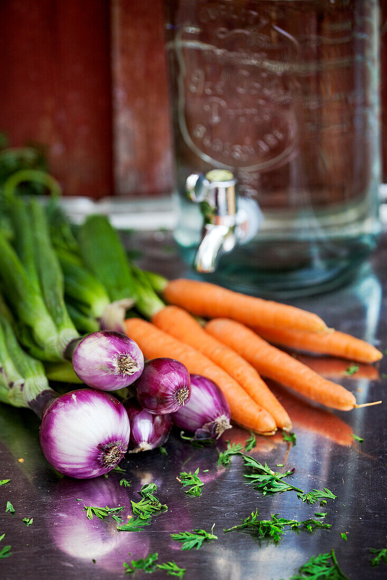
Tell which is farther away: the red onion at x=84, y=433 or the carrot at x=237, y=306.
carrot
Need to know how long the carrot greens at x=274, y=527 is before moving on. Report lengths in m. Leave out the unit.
0.060
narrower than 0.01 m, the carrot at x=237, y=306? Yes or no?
No.
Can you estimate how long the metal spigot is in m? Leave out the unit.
0.078
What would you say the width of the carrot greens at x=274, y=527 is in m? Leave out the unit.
0.016
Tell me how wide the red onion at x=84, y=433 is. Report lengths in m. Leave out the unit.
0.053
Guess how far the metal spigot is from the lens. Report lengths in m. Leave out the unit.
0.696
